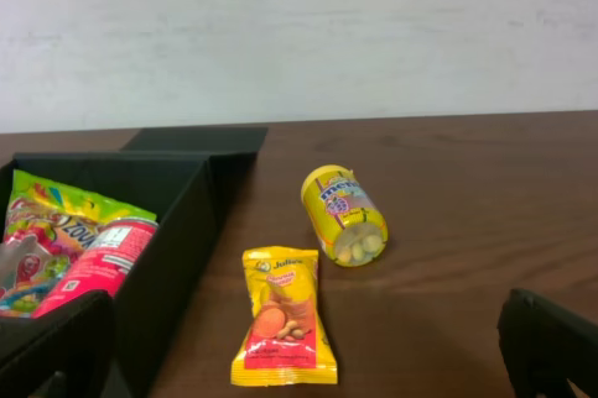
Q1. Hey, can you tell me if the yellow canister is wider than 3 cm?
A1. yes

Q2. How should the yellow canister at pixel (348, 220) be displaced, using the camera's left/right, up/down and forward/back directions, so that it sits where the yellow peanut-butter packet at pixel (285, 356) is?
A2. 4.6 cm to the left, 7.8 cm down, 6.3 cm back

